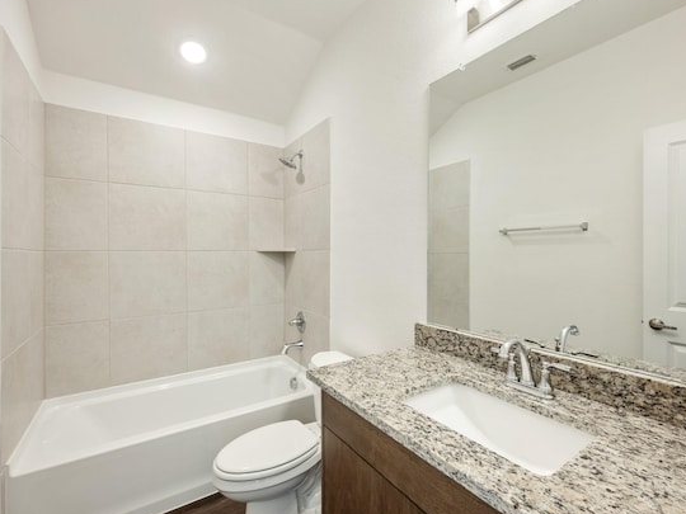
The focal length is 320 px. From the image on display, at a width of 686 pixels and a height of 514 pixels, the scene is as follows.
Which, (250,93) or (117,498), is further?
(250,93)

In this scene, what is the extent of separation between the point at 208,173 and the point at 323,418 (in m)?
1.90

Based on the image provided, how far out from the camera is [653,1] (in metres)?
0.71

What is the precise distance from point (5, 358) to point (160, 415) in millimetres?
1032

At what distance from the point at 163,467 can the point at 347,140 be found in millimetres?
1911

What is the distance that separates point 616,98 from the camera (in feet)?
2.59

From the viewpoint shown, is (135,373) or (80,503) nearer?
(80,503)

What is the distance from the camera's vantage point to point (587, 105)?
33.5 inches

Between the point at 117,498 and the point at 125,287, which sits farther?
the point at 125,287

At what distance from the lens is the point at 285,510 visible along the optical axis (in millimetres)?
1409

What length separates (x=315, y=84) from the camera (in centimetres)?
213

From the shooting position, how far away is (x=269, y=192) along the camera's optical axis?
101 inches

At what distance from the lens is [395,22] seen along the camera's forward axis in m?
1.46

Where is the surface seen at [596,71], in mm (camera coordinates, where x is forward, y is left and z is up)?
(830, -703, 513)

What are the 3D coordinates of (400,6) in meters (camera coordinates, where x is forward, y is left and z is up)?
(1.42, -0.27, 1.14)

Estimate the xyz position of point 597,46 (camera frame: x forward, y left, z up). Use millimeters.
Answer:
(821, -700, 578)

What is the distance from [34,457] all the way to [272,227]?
1.72 m

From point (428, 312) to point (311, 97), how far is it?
1.67 meters

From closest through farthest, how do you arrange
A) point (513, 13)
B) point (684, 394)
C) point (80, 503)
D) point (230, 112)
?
1. point (684, 394)
2. point (513, 13)
3. point (80, 503)
4. point (230, 112)

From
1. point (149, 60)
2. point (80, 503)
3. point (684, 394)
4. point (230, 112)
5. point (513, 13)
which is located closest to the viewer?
point (684, 394)

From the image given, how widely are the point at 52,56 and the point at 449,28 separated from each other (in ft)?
6.89

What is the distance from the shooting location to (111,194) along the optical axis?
206 cm

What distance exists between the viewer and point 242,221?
2457 mm
